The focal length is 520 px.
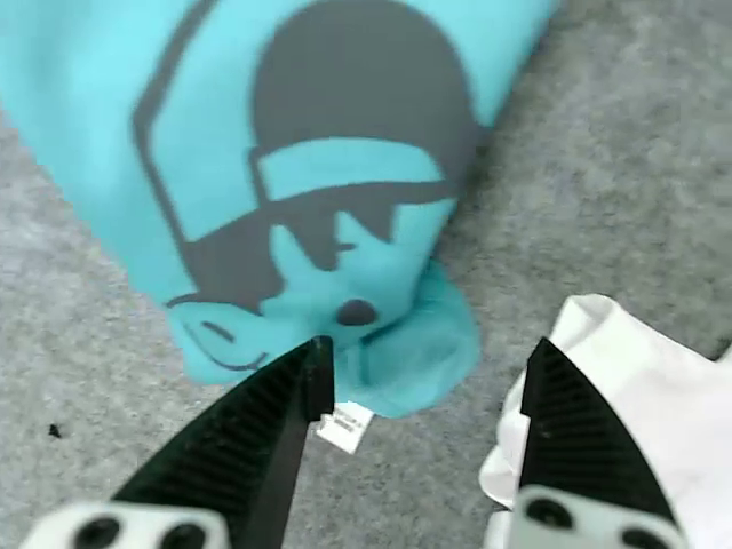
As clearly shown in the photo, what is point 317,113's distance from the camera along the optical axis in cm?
8.8

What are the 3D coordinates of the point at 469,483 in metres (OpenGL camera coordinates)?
(0.042, -0.076, -0.186)

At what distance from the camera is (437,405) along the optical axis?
6.94 inches

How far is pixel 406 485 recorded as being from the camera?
186 mm

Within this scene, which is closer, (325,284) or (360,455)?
(325,284)

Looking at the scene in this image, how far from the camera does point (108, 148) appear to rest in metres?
0.093

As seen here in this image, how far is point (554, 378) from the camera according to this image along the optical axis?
112mm

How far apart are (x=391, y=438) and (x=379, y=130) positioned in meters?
0.124

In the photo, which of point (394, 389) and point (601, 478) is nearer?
point (601, 478)

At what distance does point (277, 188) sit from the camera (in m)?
0.096

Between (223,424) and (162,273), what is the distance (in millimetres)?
36

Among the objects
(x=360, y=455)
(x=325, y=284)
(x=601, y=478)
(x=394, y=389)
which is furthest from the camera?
(x=360, y=455)

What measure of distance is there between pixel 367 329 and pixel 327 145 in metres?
0.051

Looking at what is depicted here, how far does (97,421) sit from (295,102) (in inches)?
5.61

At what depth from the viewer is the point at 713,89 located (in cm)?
14.9

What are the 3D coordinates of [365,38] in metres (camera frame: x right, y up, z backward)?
(0.002, 0.036, -0.082)

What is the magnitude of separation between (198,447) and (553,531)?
0.058 m

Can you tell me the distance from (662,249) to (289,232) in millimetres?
124

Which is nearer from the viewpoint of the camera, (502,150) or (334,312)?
(334,312)

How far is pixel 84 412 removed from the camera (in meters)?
0.176

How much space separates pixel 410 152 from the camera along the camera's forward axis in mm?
91

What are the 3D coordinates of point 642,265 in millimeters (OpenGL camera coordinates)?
(91, 1, -164)

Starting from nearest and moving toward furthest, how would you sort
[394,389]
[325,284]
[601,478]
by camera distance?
[601,478]
[325,284]
[394,389]
